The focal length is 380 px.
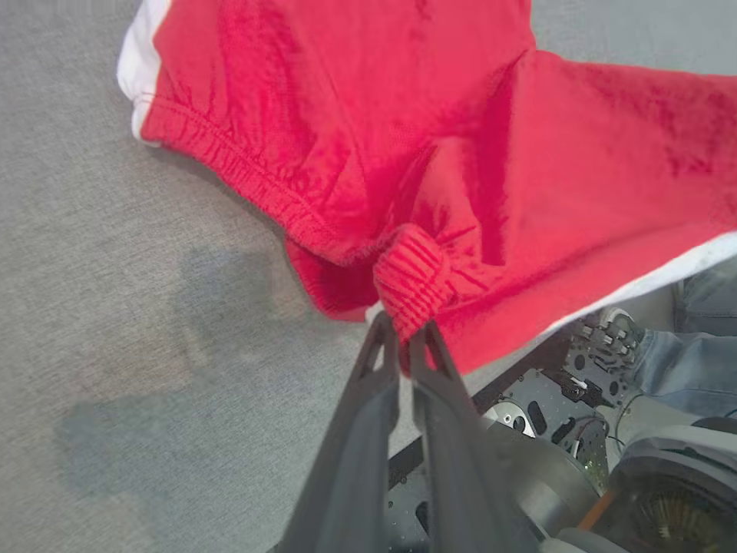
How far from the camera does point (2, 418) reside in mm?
163

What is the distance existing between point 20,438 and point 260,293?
11.2 centimetres

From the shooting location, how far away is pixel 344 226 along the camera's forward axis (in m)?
0.187

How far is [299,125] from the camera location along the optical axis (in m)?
0.181

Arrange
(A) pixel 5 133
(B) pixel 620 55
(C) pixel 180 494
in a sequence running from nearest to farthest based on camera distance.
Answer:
1. (A) pixel 5 133
2. (C) pixel 180 494
3. (B) pixel 620 55

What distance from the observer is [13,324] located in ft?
0.533

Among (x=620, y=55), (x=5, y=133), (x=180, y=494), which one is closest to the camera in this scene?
(x=5, y=133)

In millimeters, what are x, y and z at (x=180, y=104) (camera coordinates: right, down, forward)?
(-78, -72, 164)

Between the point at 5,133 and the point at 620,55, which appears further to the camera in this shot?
the point at 620,55

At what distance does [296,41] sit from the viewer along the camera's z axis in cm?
17.7

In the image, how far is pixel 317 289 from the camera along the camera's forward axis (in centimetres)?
19.5

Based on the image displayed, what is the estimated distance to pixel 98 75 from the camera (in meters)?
0.170

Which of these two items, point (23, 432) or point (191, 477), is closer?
point (23, 432)

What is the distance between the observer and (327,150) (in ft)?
0.596

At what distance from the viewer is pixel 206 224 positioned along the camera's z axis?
185mm

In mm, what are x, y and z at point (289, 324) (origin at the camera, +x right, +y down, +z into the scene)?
(-40, 25, 203)

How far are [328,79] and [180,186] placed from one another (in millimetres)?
86

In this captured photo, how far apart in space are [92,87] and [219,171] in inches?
2.52

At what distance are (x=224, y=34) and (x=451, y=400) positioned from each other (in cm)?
18.0

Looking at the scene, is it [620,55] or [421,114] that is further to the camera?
[620,55]

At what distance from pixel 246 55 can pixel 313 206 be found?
0.073 meters

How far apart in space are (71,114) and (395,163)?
0.143 meters

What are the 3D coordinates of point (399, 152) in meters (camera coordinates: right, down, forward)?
(0.017, -0.065, 0.199)
